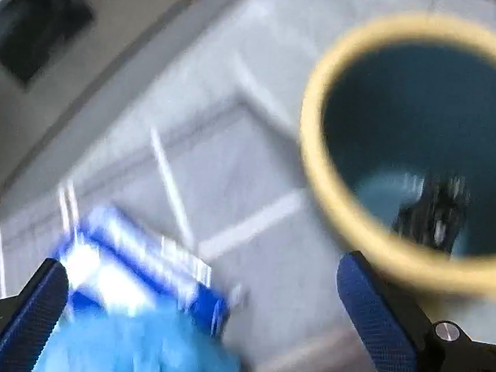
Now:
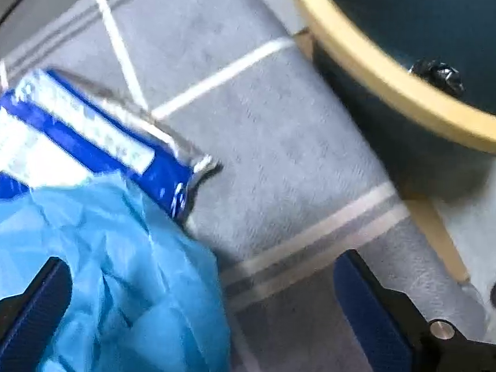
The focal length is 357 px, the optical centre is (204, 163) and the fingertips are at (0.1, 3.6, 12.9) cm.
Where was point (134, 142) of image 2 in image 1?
[183, 279]
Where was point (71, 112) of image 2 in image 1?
[135, 248]
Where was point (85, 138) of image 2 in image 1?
[144, 274]
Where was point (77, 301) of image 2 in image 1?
out of view
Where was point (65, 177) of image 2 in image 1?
[128, 300]
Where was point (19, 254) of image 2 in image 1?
[96, 358]
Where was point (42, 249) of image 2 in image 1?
[113, 353]
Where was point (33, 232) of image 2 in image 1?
[108, 342]
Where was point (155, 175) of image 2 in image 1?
[198, 304]
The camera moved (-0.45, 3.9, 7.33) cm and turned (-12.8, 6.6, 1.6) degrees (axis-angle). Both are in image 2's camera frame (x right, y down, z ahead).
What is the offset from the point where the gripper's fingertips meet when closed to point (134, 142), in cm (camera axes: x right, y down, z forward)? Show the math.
Same point in image 1: (183, 279)
Lens distortion: too large to triangulate
Estimated depth ~ 20.4 cm
Right of the camera = (x - centre x) * depth / focal length = (134 - 204) * 20.4 / 357 = -4.0 cm
Down from the camera = (y - centre y) * depth / focal length = (142 - 163) * 20.4 / 357 = -1.2 cm
From the fingertips = (right, down, depth) - fingertips = (-4.0, -1.2, 20.4) - (0.1, 3.6, 12.9) = (-4.1, -4.8, 7.5) cm
Would closing now pinch that exact spot? no
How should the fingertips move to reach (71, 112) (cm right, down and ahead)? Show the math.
Same point in image 1: (135, 248)
Lens distortion: too large to triangulate
Estimated depth ~ 21.8 cm
Right of the camera ~ -8.5 cm
Down from the camera ~ -3.3 cm
From the fingertips = (right, down, depth) - fingertips = (-8.5, -3.3, 21.8) - (0.1, 3.6, 12.9) = (-8.6, -6.9, 8.9) cm
Would closing now pinch that exact spot? no
